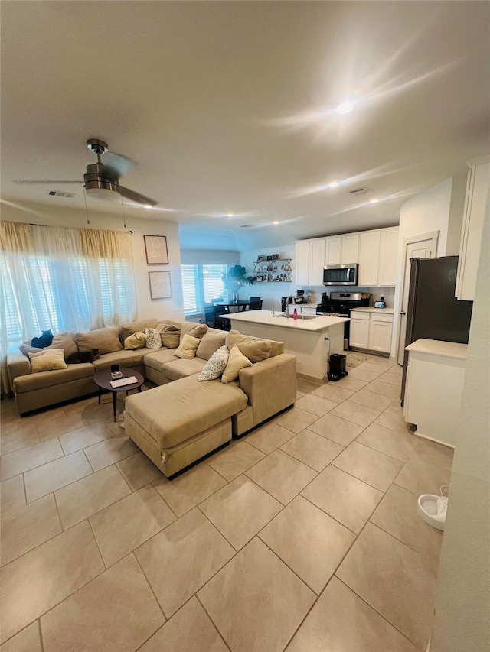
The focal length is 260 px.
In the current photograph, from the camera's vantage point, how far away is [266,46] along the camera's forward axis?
4.09 feet

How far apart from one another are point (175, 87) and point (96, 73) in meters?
0.42

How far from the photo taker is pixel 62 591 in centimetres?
137

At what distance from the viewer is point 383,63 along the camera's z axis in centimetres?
136

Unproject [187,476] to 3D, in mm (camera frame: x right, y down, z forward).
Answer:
(-480, 1253, 2125)

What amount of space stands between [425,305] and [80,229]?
5002 millimetres

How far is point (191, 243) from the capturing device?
6.98 meters

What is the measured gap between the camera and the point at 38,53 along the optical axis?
126cm

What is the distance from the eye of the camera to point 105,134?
2.00 meters

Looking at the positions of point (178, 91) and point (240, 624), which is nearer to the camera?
point (240, 624)

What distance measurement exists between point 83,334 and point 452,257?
15.8ft

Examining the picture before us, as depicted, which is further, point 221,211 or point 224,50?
point 221,211

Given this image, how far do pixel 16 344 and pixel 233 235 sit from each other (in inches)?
214

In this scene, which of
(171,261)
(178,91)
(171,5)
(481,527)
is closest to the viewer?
(481,527)

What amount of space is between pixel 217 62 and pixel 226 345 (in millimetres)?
2460

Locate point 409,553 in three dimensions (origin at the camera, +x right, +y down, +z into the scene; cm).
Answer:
(96, 134, 150)

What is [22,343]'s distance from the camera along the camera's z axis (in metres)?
3.67

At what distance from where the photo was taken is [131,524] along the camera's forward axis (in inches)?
67.7

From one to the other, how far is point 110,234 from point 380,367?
5.22 m

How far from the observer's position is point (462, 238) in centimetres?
221

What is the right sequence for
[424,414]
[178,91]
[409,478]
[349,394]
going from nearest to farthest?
[178,91]
[409,478]
[424,414]
[349,394]

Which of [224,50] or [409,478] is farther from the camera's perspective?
[409,478]

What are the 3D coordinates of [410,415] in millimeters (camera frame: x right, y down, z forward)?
(1672, 903, 2580)
